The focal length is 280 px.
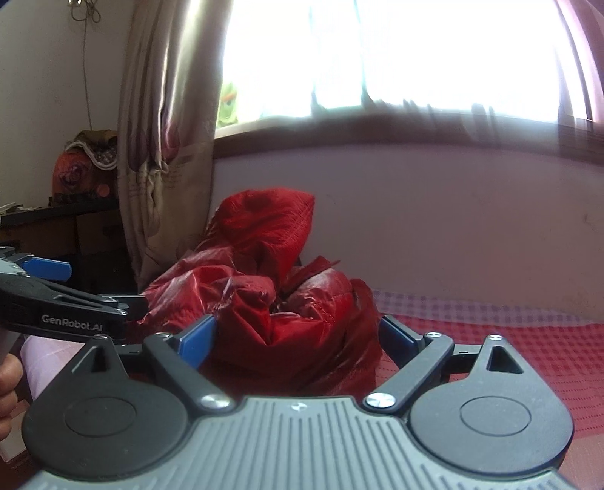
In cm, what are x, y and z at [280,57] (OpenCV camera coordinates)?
(-7.5, -66.8, 75.7)

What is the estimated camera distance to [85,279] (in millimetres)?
829

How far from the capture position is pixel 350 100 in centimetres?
67.7

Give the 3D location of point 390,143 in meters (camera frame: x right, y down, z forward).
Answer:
(0.187, -0.249, 0.551)

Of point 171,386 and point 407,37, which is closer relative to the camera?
point 171,386

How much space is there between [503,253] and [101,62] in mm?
1871

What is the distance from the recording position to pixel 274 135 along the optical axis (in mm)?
696

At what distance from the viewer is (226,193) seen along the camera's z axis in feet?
2.674

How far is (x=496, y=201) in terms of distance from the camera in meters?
0.454

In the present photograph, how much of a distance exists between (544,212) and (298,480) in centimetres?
60.8

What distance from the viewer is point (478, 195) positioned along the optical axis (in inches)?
18.58

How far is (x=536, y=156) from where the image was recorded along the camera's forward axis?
0.388m

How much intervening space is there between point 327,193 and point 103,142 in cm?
93.3

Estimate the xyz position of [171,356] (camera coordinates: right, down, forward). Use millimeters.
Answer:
(-40, 30, 77)

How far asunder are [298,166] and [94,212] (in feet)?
2.474

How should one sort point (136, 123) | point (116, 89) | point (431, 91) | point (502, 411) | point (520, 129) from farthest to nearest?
point (116, 89), point (136, 123), point (431, 91), point (520, 129), point (502, 411)

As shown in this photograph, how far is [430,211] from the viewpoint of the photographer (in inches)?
20.80

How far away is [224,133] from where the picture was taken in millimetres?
815

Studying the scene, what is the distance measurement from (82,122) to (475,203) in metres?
1.693

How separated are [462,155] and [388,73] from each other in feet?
1.048

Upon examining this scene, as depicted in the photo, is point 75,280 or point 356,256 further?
point 75,280

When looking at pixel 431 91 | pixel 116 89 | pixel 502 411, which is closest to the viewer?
pixel 502 411

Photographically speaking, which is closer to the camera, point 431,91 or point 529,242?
point 529,242
